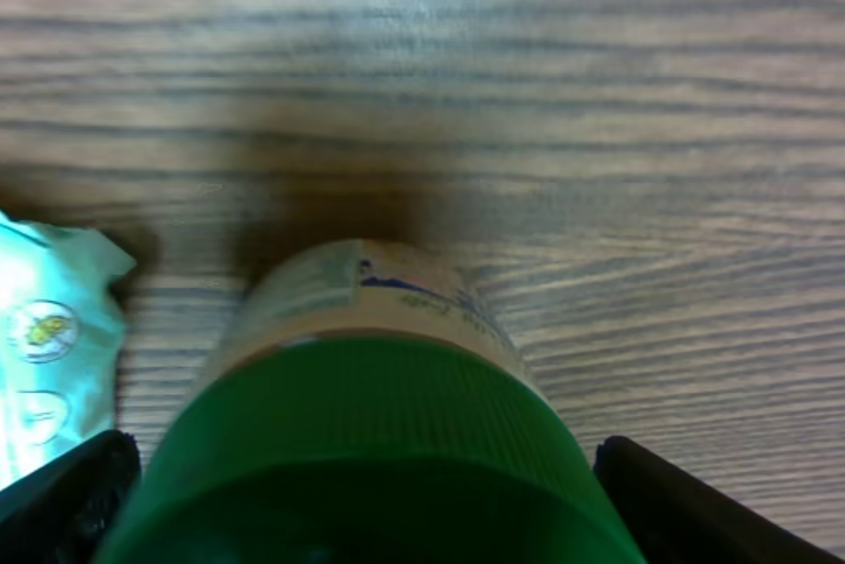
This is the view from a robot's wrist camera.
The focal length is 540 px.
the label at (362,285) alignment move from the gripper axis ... left by 1 millimetre; up by 30 millimetres
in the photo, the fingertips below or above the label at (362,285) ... below
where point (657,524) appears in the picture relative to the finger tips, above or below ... below
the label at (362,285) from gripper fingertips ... 32 millimetres
